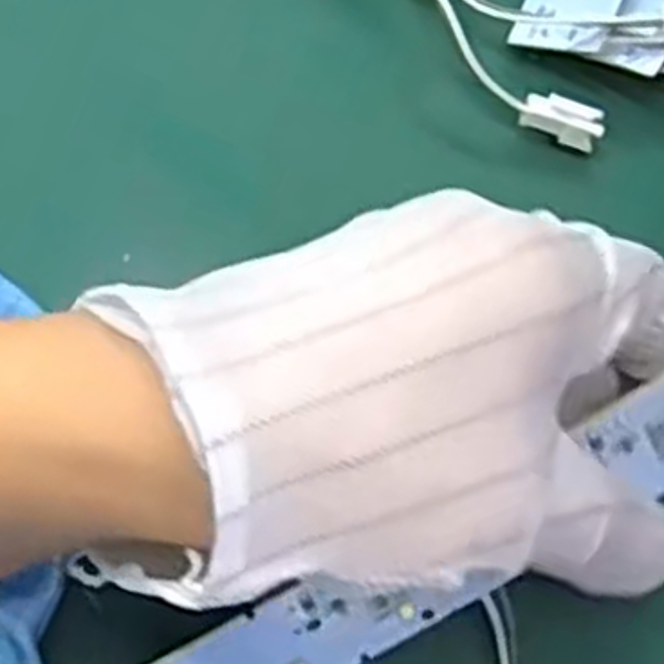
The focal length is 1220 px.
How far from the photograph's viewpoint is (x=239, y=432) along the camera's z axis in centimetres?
19.1

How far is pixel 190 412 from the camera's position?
0.617 ft

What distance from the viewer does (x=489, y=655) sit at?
26.5 centimetres

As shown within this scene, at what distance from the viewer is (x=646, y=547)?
24.8 centimetres

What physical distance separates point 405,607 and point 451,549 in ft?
0.167

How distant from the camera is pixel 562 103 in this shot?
0.957 ft

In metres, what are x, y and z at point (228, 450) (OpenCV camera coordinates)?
(-0.016, 0.018, 0.190)

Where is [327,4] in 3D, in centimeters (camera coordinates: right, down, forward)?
(-0.1, -8.5, 31.2)

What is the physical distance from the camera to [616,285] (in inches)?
9.09

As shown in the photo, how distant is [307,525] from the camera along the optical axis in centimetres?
20.0

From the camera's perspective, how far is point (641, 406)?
249 mm

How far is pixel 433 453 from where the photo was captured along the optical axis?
0.204m

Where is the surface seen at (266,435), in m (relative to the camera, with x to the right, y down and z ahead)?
(-0.010, 0.016, 0.193)
